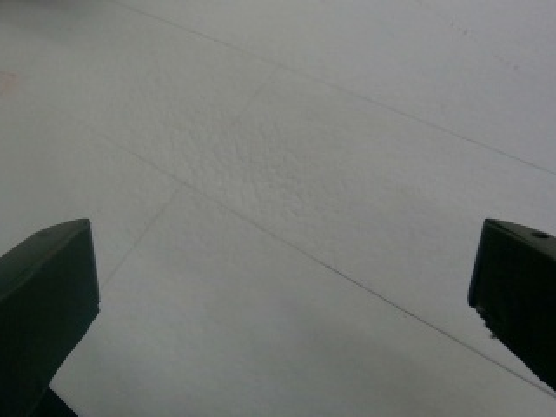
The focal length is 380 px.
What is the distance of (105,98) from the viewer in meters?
0.222

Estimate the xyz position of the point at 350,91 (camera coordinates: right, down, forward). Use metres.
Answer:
(0.039, -0.065, 0.213)

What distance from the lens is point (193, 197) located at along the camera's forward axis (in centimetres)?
19.0

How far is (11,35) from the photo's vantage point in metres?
0.252

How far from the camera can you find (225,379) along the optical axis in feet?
0.503

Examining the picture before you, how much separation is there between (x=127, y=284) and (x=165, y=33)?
0.166 metres

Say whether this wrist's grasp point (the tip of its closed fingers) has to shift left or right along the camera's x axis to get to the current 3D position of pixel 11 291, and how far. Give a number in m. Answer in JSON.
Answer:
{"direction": "left", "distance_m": 0.041}

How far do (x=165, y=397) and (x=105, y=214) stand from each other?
0.307 feet

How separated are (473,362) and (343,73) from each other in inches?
6.18

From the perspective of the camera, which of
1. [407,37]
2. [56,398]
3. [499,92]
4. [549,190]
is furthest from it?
[407,37]

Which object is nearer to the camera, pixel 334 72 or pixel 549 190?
pixel 549 190

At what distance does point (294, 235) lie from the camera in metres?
0.179

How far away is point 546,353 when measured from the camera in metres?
0.078

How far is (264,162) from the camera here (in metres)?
0.197

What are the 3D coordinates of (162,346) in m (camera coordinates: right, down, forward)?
(-0.050, 0.060, 0.160)

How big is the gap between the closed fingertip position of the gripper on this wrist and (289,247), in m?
0.065

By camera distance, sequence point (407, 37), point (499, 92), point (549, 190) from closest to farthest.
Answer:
point (549, 190)
point (499, 92)
point (407, 37)

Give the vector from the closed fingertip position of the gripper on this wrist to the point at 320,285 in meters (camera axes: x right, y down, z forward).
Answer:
(0.019, 0.028, 0.056)

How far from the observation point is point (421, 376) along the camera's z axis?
5.98 inches

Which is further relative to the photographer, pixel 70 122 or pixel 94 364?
pixel 70 122

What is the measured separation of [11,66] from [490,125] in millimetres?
294

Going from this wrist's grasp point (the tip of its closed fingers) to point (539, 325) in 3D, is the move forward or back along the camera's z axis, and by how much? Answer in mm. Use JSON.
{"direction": "back", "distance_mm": 34}

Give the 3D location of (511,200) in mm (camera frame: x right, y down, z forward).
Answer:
(107, -4, 182)

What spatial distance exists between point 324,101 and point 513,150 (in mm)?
96

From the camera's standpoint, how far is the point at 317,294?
6.57 inches

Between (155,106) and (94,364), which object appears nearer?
(94,364)
